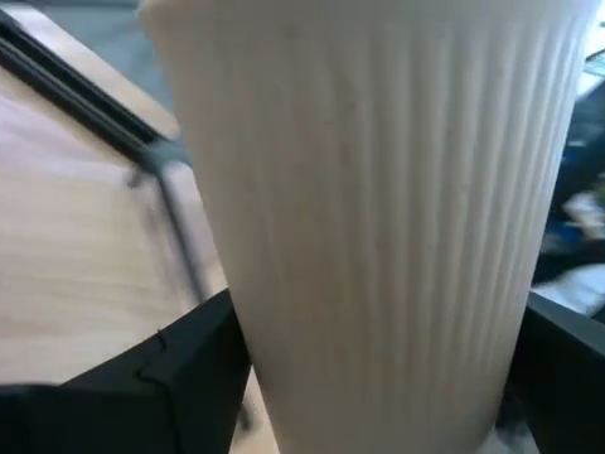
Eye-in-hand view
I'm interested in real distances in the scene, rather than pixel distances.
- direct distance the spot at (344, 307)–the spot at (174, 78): 1.7 in
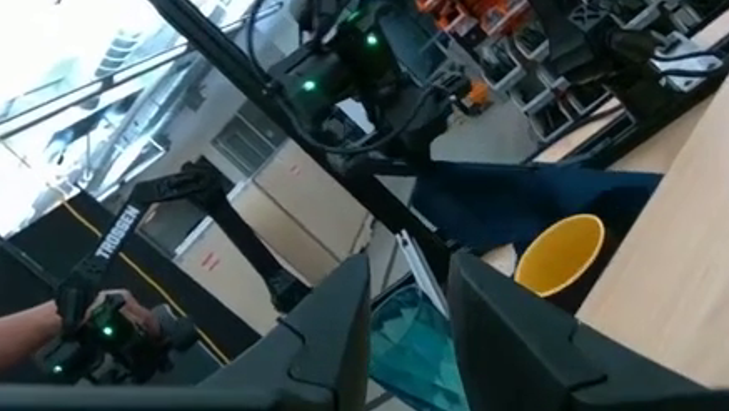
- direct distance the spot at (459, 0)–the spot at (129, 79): 120.6 in
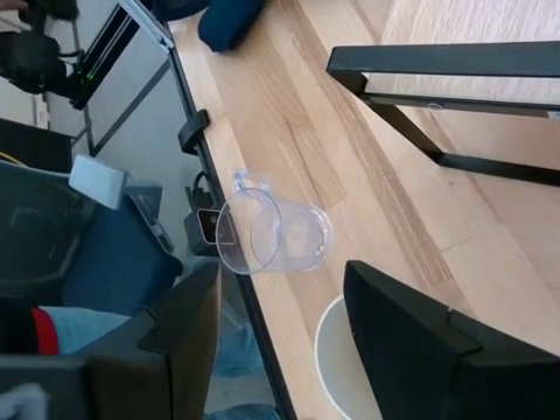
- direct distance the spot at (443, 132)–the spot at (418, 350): 10.9 in
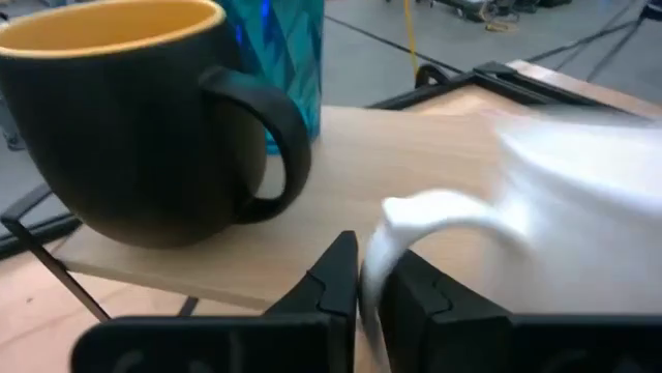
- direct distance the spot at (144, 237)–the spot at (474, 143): 9.0 in
